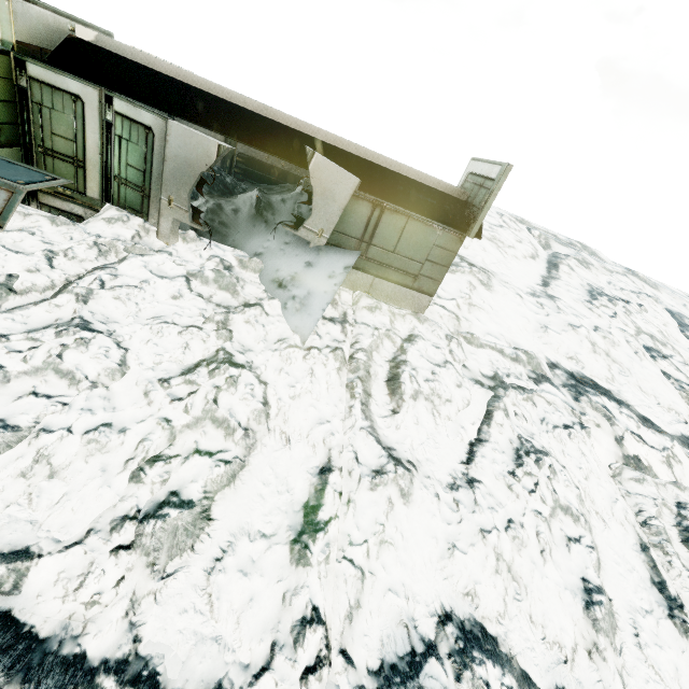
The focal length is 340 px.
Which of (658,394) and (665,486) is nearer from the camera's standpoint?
(665,486)

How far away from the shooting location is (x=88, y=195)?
8.63 metres

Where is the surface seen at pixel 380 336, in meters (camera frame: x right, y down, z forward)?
(0.88, -0.20, 8.45)

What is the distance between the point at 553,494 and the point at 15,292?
10.3 metres

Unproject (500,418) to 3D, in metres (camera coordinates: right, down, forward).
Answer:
(3.48, 1.65, 7.71)

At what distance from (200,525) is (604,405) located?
10472mm

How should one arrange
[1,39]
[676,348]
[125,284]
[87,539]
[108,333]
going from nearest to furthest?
[87,539], [108,333], [125,284], [1,39], [676,348]

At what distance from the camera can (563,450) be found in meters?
7.75

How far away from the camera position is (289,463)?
543 cm

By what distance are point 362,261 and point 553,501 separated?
6891 mm

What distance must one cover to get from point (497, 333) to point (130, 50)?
40.0ft

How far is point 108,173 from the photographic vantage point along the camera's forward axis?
838 centimetres

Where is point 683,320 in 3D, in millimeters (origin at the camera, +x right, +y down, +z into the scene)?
(19748, -1413, 20094)

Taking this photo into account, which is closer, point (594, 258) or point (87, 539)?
point (87, 539)

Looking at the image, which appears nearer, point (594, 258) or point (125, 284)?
point (125, 284)

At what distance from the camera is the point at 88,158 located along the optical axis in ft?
26.9

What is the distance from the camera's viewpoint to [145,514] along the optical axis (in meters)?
4.14

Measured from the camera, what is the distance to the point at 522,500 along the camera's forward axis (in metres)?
6.33

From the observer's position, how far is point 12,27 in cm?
711

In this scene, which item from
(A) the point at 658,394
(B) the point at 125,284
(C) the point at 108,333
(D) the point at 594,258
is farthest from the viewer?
(D) the point at 594,258

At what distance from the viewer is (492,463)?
22.1ft

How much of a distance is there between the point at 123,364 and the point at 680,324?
1036 inches

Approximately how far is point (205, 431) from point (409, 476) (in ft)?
11.1
